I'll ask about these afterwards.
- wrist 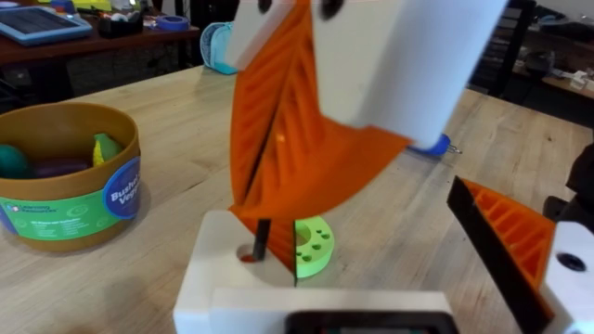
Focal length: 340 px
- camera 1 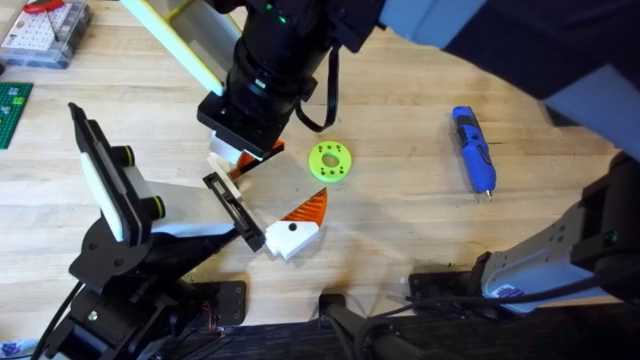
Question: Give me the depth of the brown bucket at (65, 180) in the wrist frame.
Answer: 0.267 m

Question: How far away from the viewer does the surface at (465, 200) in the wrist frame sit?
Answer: 0.125 m

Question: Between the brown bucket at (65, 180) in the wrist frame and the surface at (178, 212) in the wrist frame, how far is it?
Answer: 0.133 m

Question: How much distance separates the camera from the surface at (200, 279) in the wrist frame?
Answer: 0.086 m

